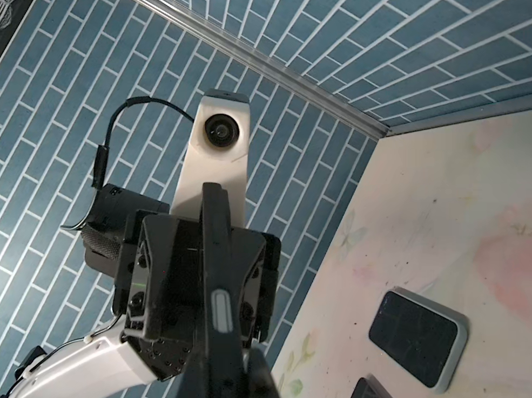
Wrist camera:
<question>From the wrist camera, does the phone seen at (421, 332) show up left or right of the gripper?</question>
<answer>right</answer>
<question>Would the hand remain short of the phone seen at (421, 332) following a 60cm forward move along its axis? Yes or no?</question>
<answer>no</answer>
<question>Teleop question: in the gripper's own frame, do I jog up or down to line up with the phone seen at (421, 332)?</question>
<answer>down</answer>
